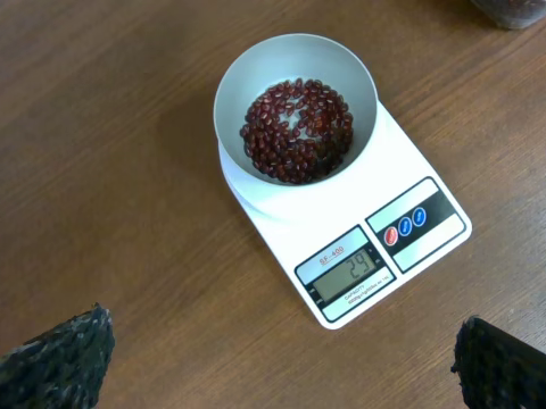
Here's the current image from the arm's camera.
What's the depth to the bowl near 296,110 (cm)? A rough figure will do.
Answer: 31
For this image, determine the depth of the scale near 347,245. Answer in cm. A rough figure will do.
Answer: 31
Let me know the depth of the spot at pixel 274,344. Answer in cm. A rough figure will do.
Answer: 32
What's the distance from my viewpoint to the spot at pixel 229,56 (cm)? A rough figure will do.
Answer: 38
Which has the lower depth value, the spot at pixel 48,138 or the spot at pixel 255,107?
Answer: spot at pixel 255,107
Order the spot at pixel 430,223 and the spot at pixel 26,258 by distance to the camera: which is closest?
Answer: spot at pixel 430,223
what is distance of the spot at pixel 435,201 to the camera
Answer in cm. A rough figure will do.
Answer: 31
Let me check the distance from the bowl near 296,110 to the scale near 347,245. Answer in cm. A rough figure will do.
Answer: 12
